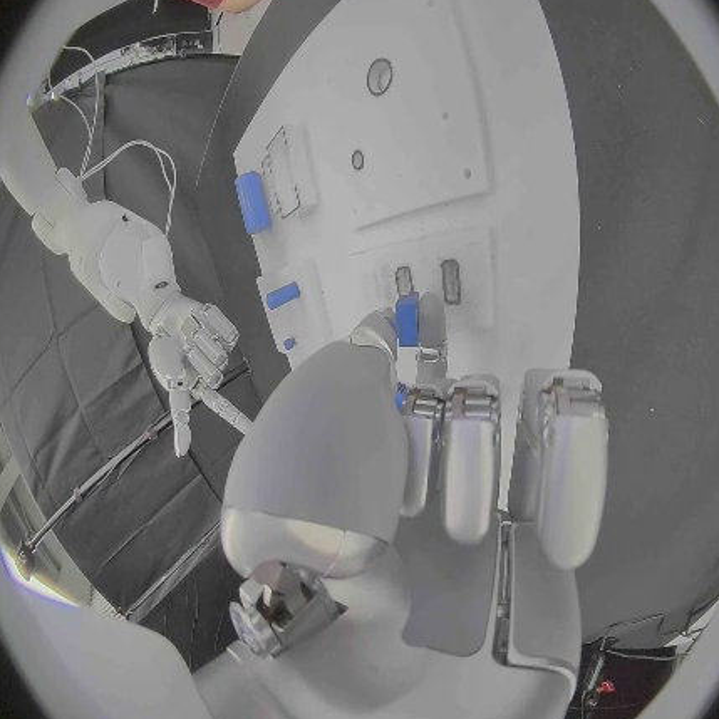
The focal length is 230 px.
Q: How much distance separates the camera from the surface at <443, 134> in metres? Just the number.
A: 0.099
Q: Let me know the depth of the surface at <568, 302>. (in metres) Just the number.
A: 0.092
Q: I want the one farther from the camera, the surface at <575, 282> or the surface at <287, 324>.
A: surface at <287, 324>
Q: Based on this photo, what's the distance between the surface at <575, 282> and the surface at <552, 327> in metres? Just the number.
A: 0.026
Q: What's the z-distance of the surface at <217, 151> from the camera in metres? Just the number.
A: 0.327
